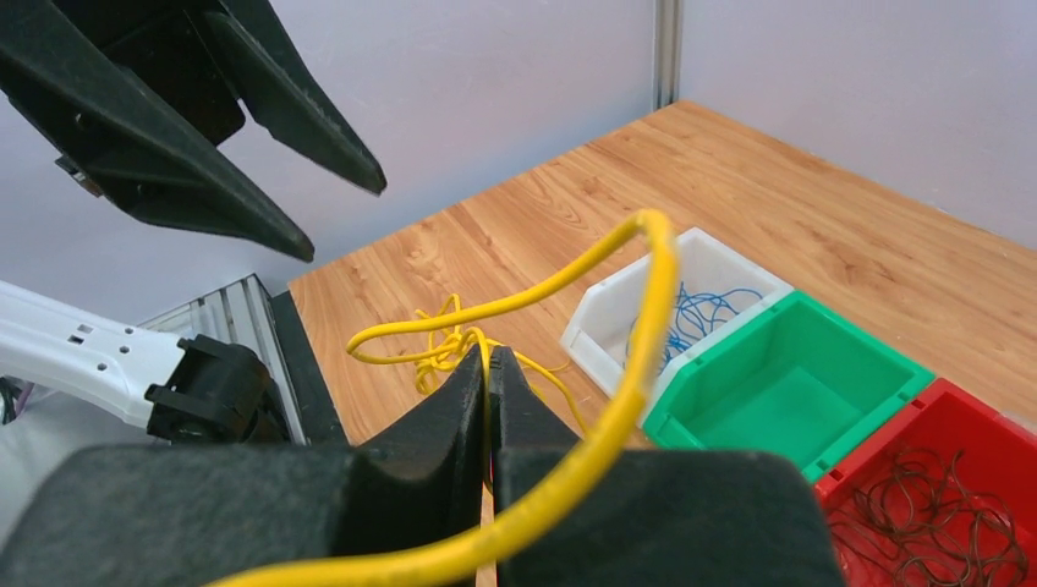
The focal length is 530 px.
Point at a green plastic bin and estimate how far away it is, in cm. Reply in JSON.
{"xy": [790, 391], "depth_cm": 47.8}
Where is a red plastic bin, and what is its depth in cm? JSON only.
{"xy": [948, 543], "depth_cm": 37.2}
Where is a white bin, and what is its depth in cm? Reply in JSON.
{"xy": [718, 272], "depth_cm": 52.5}
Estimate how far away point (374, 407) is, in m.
0.542
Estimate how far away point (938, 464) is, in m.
0.399
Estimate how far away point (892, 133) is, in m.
0.623
